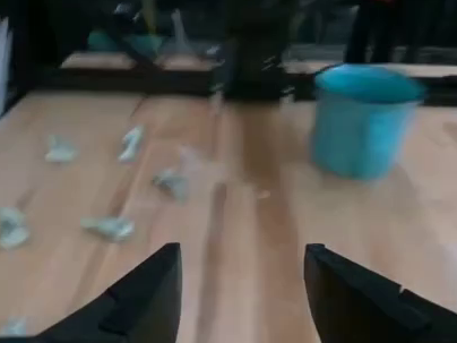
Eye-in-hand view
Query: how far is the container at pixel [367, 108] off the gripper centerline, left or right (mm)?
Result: Right: 139 mm
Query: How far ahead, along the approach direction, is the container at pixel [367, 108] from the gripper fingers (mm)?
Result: 267 mm
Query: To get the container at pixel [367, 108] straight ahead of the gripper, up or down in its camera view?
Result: Up
